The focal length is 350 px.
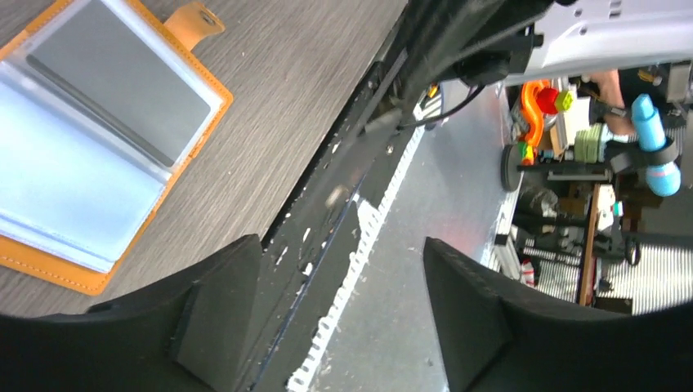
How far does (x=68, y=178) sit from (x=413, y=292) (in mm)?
416

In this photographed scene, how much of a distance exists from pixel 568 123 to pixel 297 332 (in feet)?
4.052

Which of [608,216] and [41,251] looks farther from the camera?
[608,216]

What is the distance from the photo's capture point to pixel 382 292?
43.3 cm

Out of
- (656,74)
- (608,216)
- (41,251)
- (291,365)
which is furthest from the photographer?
(608,216)

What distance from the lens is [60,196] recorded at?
184mm

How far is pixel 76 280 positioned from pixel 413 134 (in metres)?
0.393

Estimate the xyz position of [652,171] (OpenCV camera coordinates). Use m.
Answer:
(0.561, -0.048, 0.641)

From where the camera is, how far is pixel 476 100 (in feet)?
2.144

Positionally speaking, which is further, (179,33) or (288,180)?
(288,180)

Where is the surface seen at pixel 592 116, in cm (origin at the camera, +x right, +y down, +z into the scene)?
(88.0, -29.0, 125.3)

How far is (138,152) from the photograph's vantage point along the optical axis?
21.1cm

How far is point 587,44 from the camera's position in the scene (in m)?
0.336

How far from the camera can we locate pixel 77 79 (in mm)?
187

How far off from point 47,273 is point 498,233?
2.531ft

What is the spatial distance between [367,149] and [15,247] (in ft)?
0.998

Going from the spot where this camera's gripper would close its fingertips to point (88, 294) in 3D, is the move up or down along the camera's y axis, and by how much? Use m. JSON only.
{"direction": "down", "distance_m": 0.037}

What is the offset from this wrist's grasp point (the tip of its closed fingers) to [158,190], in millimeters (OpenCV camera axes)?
(-115, -22, 71)

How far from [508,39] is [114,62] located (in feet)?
1.106

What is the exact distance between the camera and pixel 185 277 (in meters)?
0.095

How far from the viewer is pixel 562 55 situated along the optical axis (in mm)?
347

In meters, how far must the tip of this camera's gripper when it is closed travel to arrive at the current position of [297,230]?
0.180

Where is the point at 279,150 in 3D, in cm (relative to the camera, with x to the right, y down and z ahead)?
(-5.8, -4.0, 30.5)

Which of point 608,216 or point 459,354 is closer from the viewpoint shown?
point 459,354

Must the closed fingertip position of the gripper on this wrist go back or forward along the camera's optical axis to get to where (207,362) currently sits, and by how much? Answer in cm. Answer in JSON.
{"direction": "back", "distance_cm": 5.7}

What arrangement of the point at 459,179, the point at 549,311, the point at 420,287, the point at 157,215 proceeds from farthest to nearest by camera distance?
the point at 459,179 > the point at 420,287 > the point at 157,215 > the point at 549,311

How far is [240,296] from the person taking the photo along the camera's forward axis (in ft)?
0.398
